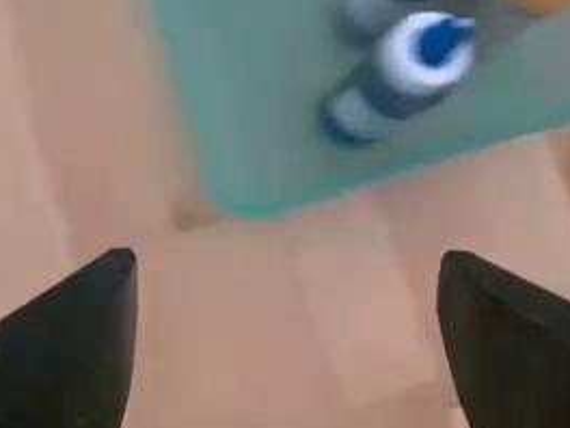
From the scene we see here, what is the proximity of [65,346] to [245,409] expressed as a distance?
256 millimetres

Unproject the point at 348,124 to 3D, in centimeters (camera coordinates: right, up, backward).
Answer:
(2.7, 3.9, -30.6)

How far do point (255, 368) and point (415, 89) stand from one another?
14.6 centimetres

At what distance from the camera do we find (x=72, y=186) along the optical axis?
0.31m

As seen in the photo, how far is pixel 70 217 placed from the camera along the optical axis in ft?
1.01

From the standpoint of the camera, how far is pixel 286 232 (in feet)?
1.07

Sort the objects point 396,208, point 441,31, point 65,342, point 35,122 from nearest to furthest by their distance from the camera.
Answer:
1. point 65,342
2. point 441,31
3. point 35,122
4. point 396,208

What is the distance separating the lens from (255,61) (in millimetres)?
330

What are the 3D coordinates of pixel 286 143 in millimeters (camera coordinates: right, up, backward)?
(0, 33, -329)

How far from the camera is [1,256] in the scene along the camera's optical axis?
30.2 cm

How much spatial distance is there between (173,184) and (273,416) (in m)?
0.11

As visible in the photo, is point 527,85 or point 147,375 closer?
point 147,375

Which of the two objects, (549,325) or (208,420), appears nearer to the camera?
(549,325)

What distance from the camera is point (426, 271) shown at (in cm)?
33.7

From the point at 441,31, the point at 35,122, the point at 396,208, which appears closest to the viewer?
the point at 441,31

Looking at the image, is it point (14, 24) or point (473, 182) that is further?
point (473, 182)

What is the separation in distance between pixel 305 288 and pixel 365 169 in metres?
0.06

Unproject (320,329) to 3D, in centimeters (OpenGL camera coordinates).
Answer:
(1.5, -5.2, -32.6)

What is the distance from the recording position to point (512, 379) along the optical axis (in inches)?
3.61

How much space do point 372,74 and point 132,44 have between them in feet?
0.41

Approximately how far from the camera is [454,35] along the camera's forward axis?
0.774 ft

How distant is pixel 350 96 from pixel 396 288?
9.8 cm

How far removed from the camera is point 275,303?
323mm
